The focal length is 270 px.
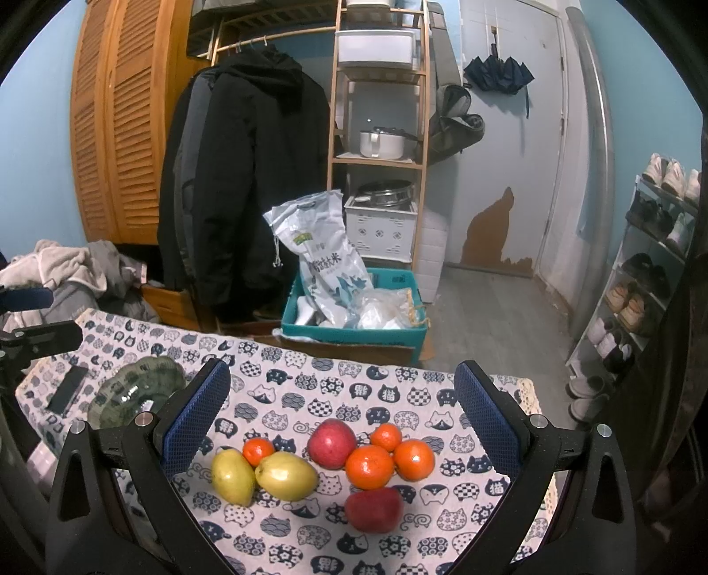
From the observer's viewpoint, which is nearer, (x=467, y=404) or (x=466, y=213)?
(x=467, y=404)

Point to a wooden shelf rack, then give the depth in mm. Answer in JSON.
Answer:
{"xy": [380, 133], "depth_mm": 723}

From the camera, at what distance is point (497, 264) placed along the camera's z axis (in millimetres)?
1608

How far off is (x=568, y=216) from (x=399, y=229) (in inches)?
51.01

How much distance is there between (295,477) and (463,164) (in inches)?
63.49

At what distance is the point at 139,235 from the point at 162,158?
1.129ft

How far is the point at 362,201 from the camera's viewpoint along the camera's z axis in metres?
0.88

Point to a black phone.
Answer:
[68,389]

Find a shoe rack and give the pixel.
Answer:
(641, 274)

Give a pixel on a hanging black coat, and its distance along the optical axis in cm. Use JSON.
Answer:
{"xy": [248, 177], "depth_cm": 63.9}

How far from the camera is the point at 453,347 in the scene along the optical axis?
1057 mm

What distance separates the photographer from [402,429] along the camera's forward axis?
15.43 inches

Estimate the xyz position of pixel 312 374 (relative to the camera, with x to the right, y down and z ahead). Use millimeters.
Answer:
(-54, 159, 475)

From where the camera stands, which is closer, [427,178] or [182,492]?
[182,492]

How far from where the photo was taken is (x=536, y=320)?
1.19 meters

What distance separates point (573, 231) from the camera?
1.17 m

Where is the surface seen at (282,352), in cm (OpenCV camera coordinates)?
(-11.4, 12.6, 50.3)

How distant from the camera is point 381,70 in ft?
2.14

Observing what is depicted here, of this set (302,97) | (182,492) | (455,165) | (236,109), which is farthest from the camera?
(455,165)

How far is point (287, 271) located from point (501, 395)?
0.72m

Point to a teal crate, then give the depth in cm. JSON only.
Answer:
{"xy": [354, 319], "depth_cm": 67.1}

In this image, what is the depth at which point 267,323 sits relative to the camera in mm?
958
